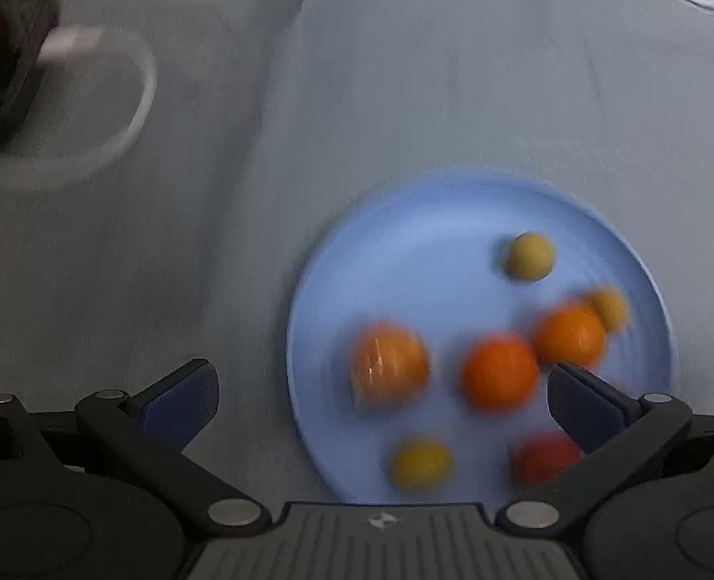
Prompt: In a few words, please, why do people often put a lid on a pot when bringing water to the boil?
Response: To heat it faster

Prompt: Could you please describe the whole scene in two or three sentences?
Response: A round blue plate sits on a grey surface, holding several rounded, fruit-like objects in orange, red and yellow tones. The black jaws of a gripper reach in from the bottom edge, and a pale curved cable or strap is visible at the upper left. The picture is somewhat blurry.

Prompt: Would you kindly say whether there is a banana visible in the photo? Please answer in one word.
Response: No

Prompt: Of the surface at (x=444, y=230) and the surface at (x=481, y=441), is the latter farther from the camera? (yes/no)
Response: No

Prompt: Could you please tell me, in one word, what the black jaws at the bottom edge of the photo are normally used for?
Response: Gripping

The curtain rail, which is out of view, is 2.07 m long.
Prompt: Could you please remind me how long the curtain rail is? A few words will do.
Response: 2.07 m

